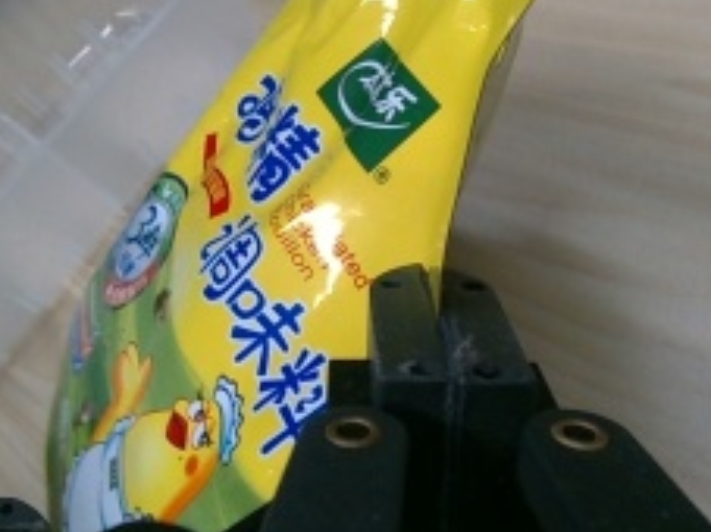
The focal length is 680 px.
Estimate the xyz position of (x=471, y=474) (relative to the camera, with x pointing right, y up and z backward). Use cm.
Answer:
(1.3, -2.4, -7.8)

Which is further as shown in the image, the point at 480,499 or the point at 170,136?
the point at 170,136

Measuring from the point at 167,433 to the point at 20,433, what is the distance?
14.0 centimetres

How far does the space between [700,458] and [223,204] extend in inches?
4.87

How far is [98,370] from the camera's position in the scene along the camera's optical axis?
0.589 feet

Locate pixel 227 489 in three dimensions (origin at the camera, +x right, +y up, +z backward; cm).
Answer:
(-2.2, -3.8, -11.6)

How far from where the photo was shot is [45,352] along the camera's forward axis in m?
0.27

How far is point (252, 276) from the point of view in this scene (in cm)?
13.9

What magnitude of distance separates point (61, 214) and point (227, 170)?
11.7cm

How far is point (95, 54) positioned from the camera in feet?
1.24

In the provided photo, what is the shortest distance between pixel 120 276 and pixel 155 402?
0.174 ft

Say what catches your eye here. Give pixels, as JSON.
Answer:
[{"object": "yellow spouted seasoning pouch", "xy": [321, 223]}]

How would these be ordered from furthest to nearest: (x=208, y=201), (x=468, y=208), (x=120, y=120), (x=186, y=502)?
(x=120, y=120), (x=468, y=208), (x=208, y=201), (x=186, y=502)

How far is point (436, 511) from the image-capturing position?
0.08m

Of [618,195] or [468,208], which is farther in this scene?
[468,208]

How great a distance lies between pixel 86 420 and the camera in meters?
0.17

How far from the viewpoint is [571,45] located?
0.23 m

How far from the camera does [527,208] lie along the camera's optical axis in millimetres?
205
